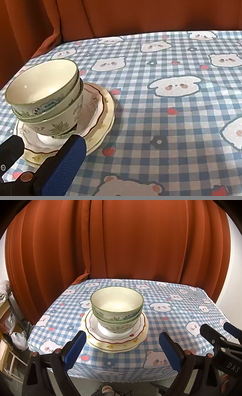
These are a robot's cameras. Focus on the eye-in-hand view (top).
Could you estimate how far the table at pixel (225, 87) is from the camera? Around 35.6 centimetres.
What's the range from the camera to pixel (101, 161)? Around 29.2 centimetres.
Estimate depth: pixel (141, 104). Around 37.5 centimetres.
Which of pixel (51, 111) and pixel (143, 57) is the camera farther from? Pixel (143, 57).
Tell me the distance from the camera to pixel (72, 132). Around 28.4 centimetres.
So which is further, pixel (84, 127) or pixel (119, 192)? Pixel (84, 127).
